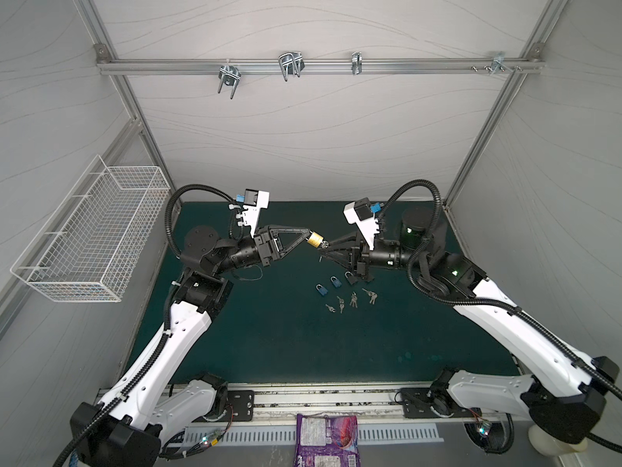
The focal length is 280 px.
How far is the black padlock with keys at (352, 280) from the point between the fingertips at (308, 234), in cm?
49.0
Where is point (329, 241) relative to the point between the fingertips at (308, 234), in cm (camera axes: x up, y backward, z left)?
-1.5, -1.0, -4.2
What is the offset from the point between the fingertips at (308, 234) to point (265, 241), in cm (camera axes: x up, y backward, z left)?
-1.3, 5.3, 7.9
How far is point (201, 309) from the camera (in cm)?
49.2
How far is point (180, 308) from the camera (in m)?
0.492
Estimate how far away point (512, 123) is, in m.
0.916
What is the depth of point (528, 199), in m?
0.850
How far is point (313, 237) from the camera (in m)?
0.571
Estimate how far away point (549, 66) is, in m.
0.789
